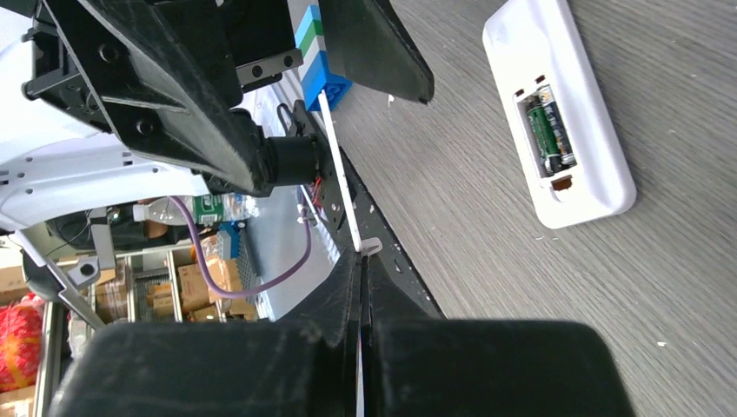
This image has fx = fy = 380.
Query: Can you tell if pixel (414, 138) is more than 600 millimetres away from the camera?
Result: no
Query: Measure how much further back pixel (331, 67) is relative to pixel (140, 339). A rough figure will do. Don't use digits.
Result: one hundred seventy-four millimetres
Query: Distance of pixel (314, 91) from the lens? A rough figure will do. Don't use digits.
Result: four hundred twenty millimetres
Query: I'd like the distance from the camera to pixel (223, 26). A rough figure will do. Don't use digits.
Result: one hundred eighty-four millimetres
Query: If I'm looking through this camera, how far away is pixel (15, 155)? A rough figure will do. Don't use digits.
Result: two hundred ninety-three millimetres
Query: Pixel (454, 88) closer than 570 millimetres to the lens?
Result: yes
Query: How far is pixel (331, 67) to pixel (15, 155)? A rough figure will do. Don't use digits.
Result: two hundred seventy-five millimetres
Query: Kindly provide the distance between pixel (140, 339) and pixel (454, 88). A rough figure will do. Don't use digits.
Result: two hundred seventy-eight millimetres
